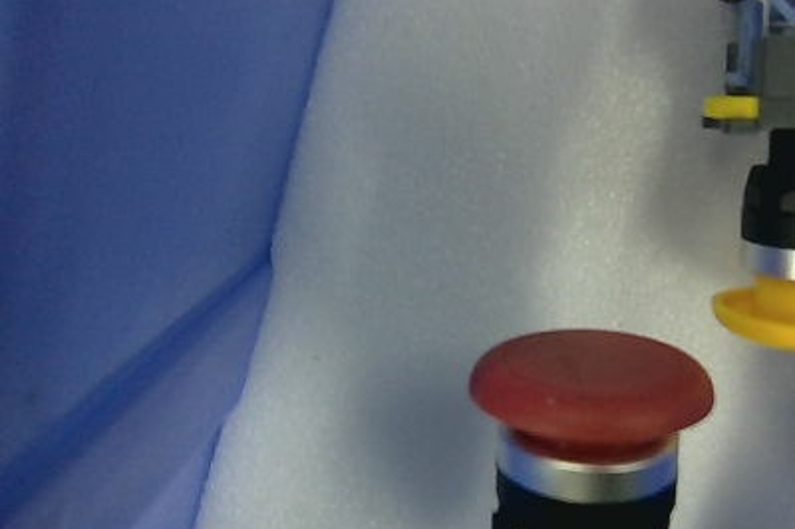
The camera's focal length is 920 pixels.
To grasp the red-capped button at (585, 394), what opening width is needed? Roughly is fine. Tell me briefly.
Answer: About 4 cm across.
From where this photo was taken, how far away is the red-capped button at (585, 394)? Roughly is fine. Tell me briefly.
Answer: It's roughly 14 cm from the lens.
